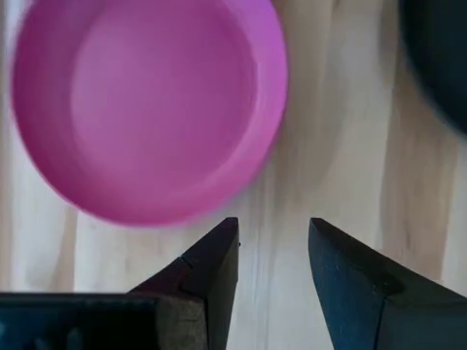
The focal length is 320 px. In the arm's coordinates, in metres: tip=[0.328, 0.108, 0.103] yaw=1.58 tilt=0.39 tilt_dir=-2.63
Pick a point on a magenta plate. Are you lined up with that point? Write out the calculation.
Magenta plate: pixel (151, 107)
Going straight down, the gripper lands at: (296, 204)
Offset right in the picture: about -0.102 m
Offset up in the picture: about 0.069 m
Picture right, in the arm's axes = (cos(yaw), sin(yaw)) = (cos(1.58), sin(1.58)) = (-0.009, 1.000)
Picture up, in the arm's axes = (-sin(yaw), cos(yaw)) = (-1.000, -0.009)
Move = offset right * picture right + offset up * picture up = -0.102 * (-0.009, 1.000) + 0.069 * (-1.000, -0.009) = (-0.068, -0.103) m
Goal = tip + move = (0.328, 0.108) + (-0.068, -0.103) = (0.260, 0.005) m
Distance to move = sqrt((-0.068)^2 + (-0.103)^2) = 0.123 m
Lined up (within 0.02 m)? 0.123 >= 0.02, so no
